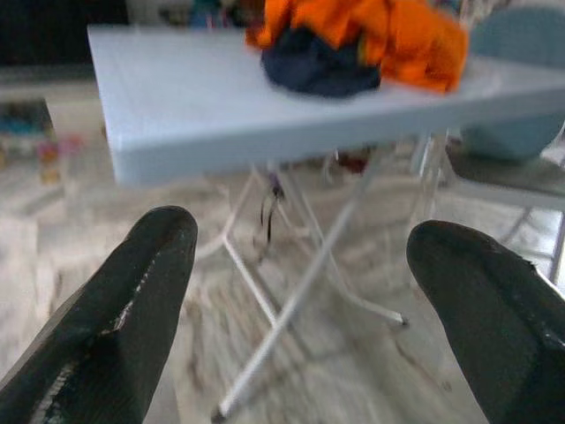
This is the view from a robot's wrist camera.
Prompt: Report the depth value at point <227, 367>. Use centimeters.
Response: 92 cm or so.

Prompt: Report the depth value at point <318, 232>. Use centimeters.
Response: 85 cm or so.

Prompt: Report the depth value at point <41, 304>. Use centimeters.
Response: 102 cm or so.

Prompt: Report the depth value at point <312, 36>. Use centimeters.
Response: 58 cm or so.

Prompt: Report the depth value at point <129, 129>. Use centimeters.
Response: 34 cm or so.

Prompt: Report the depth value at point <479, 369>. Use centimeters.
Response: 7 cm or so.

